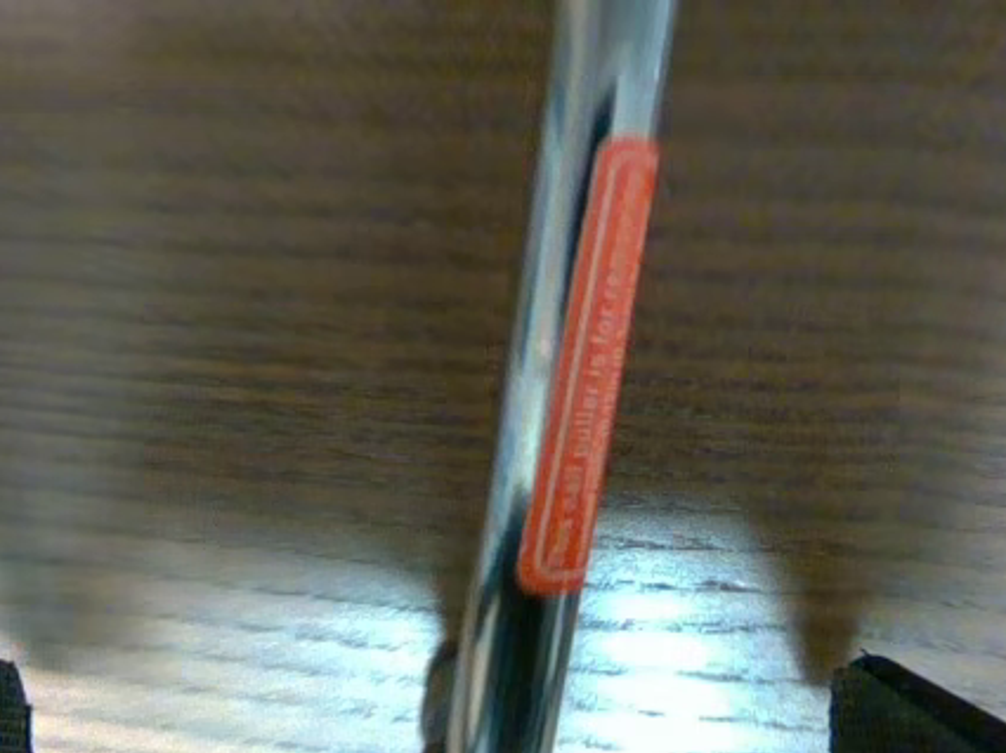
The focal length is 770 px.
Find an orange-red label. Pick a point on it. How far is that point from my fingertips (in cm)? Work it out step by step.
Where the fingertips would meet: at (444, 697), depth ≈ 9.5 cm
Orange-red label: at (601, 298), depth ≈ 6.1 cm
Forward = object depth - fingertip depth = 6.1 - 9.5 = -3.4 cm
Right of the fingertips ≈ 1.3 cm
Down from the fingertips ≈ -4.4 cm
Straight-line distance = sqrt(forward^2 + right^2 + down^2) = sqrt((-3.4)^2 + 1.3^2 + (-4.4)^2) = 5.7 cm
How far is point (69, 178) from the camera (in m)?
0.08
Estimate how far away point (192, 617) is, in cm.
10.2
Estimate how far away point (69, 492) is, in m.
0.10
